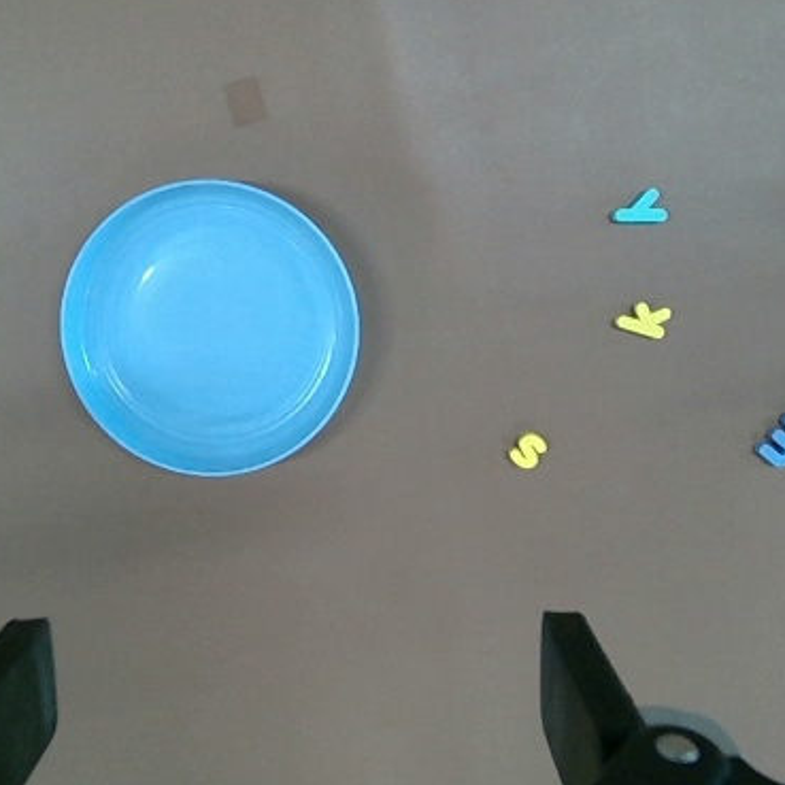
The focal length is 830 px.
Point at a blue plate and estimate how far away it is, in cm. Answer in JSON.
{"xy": [211, 328], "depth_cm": 56.3}
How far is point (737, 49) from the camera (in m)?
0.542
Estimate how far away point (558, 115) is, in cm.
54.8
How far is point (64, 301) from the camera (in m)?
0.536
